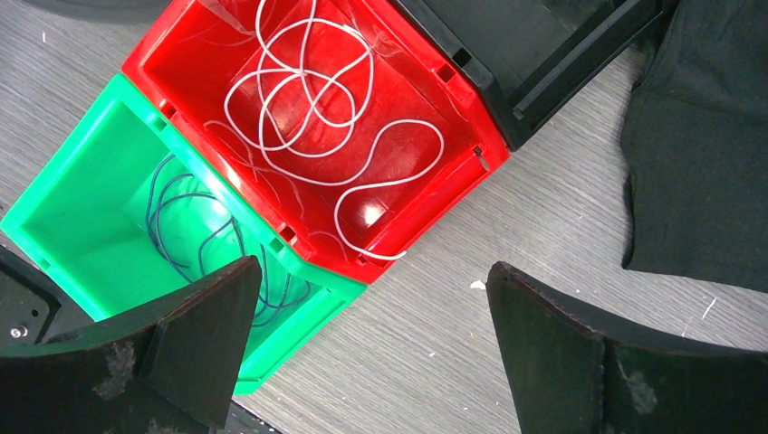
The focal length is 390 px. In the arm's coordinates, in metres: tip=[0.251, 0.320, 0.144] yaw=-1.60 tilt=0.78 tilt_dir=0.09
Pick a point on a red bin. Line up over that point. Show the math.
Red bin: at (196, 53)
Where the gripper would land: (391, 236)
Offset right in the picture ≈ -0.107 m
Offset up in the picture ≈ 0.106 m
Picture right, in the arm's axes = (cos(yaw), sin(yaw)) = (cos(-1.60), sin(-1.60)) = (-0.029, -1.000)
Picture up, in the arm's axes = (-sin(yaw), cos(yaw)) = (1.000, -0.029)
Move = offset right * picture right + offset up * picture up = -0.107 * (-0.029, -1.000) + 0.106 * (1.000, -0.029) = (0.109, 0.104) m
New position = tip + move = (0.251, 0.320) + (0.109, 0.104) = (0.360, 0.424) m
Length of the move = sqrt(0.109^2 + 0.104^2) = 0.151 m
Lined up before moving (within 0.02 m)? 0.151 >= 0.02, so no
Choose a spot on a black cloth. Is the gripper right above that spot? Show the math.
Black cloth: at (695, 136)
Where the gripper would land: (391, 236)
Offset right in the picture ≈ 0.185 m
Offset up in the picture ≈ 0.060 m
Picture right, in the arm's axes = (cos(yaw), sin(yaw)) = (cos(-1.60), sin(-1.60)) = (-0.029, -1.000)
Picture up, in the arm's axes = (-sin(yaw), cos(yaw)) = (1.000, -0.029)
Move = offset right * picture right + offset up * picture up = 0.185 * (-0.029, -1.000) + 0.060 * (1.000, -0.029) = (0.055, -0.187) m
New position = tip + move = (0.251, 0.320) + (0.055, -0.187) = (0.306, 0.133) m
Length of the move = sqrt(0.055^2 + (-0.187)^2) = 0.195 m
Lined up (within 0.02 m)? 0.195 >= 0.02, so no
